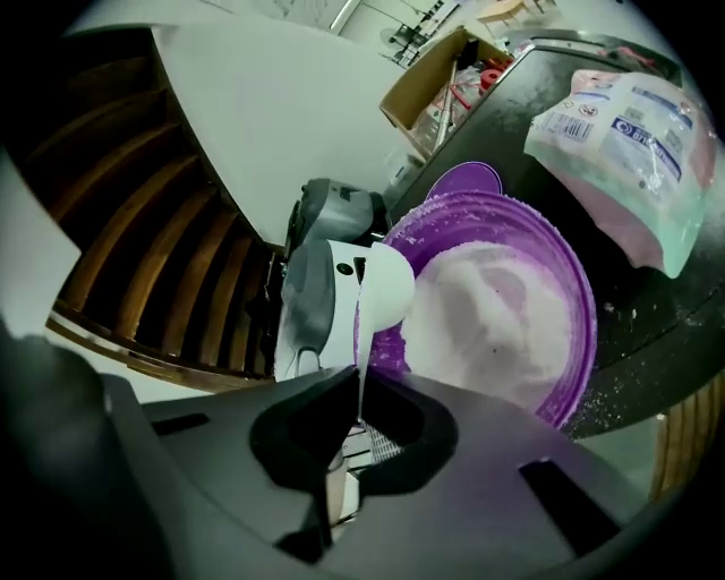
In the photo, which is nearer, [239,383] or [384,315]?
[384,315]

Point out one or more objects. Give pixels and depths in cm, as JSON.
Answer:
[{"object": "white scoop", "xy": [389, 283], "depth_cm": 10.7}]

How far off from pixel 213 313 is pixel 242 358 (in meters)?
0.413

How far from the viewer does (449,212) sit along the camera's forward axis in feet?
0.344

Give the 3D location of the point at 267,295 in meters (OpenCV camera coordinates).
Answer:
(-0.298, 0.032, 0.502)

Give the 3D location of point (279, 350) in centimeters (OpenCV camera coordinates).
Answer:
(-23.8, 18.9, 44.7)

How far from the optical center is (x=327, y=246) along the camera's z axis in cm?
56.9

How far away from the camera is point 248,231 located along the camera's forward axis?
1384 millimetres

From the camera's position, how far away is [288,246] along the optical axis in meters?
0.925

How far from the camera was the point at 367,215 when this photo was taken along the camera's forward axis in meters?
0.946

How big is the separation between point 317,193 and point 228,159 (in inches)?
30.89

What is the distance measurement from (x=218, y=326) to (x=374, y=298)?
1338 mm

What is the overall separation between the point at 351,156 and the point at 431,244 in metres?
1.291

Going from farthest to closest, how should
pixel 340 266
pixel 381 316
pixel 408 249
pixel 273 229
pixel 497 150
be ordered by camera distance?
pixel 273 229 → pixel 340 266 → pixel 497 150 → pixel 408 249 → pixel 381 316

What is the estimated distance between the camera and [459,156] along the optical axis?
0.263m

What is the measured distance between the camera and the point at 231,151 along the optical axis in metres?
0.816

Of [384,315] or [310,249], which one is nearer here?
[384,315]

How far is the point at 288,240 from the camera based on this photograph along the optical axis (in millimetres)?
925
